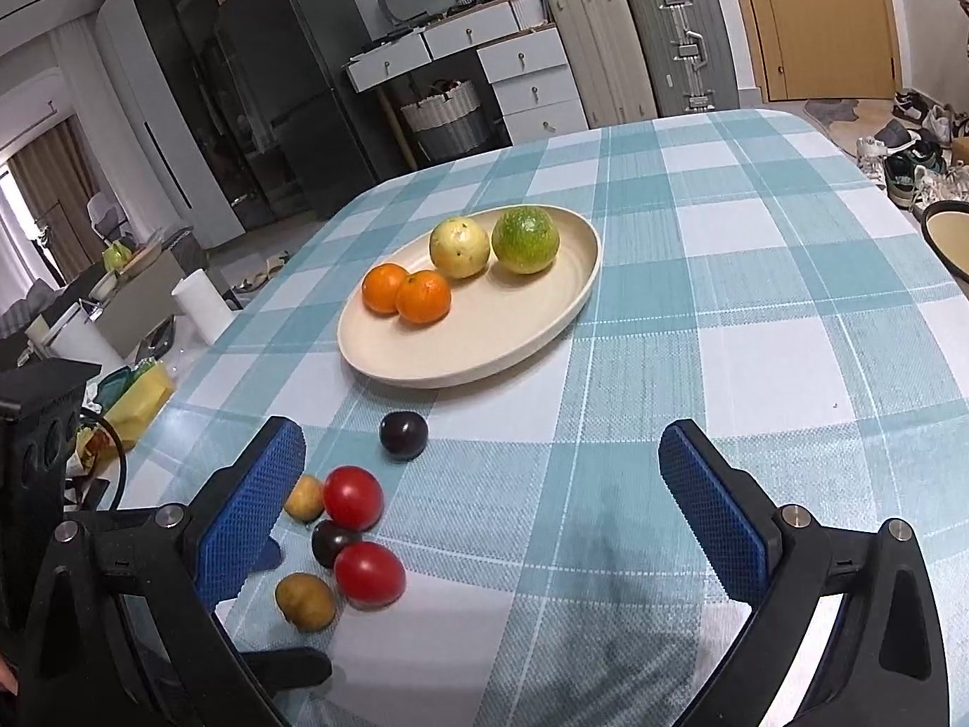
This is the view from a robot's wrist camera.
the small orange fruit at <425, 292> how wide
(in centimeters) 3.9 centimeters
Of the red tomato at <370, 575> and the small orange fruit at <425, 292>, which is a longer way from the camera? the small orange fruit
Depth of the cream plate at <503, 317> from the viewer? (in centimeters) 28.8 centimeters
